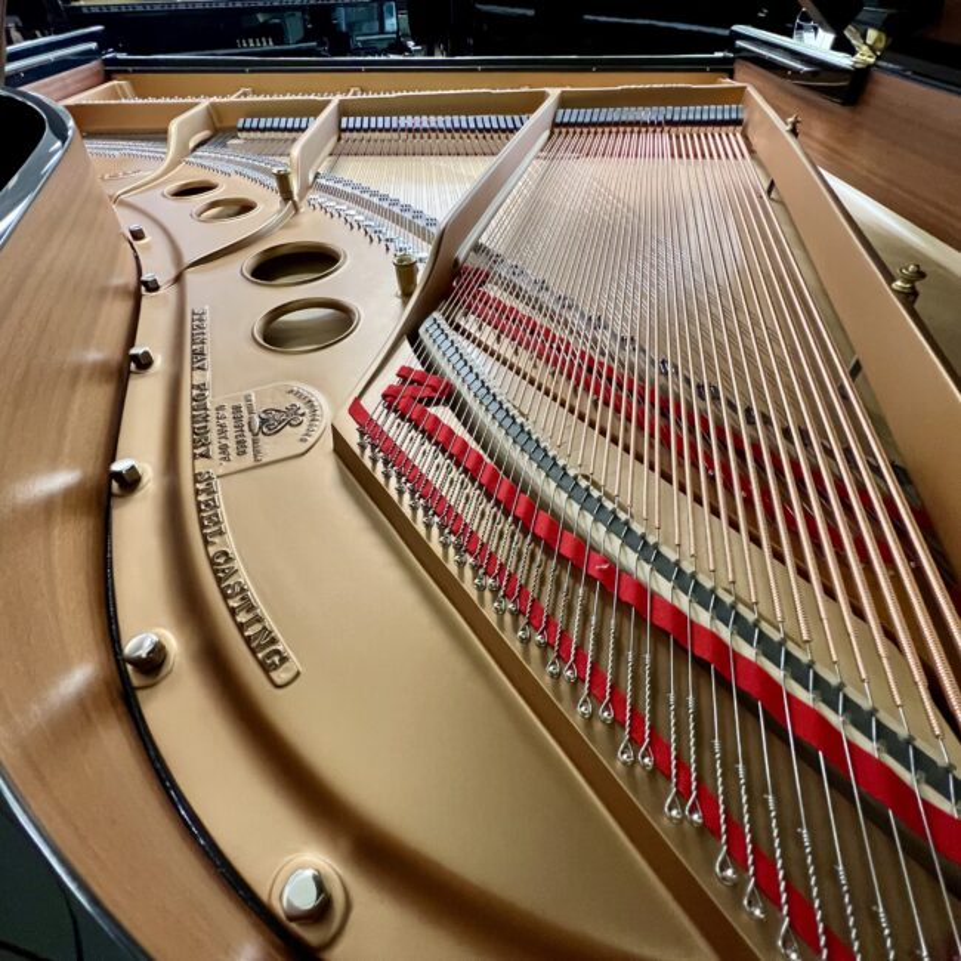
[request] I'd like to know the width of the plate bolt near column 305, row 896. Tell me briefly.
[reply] Best guess: 21mm.
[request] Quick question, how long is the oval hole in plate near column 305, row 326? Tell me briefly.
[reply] About 100mm, I think.
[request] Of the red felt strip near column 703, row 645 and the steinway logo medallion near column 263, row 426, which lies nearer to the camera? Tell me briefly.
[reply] Going with the red felt strip.
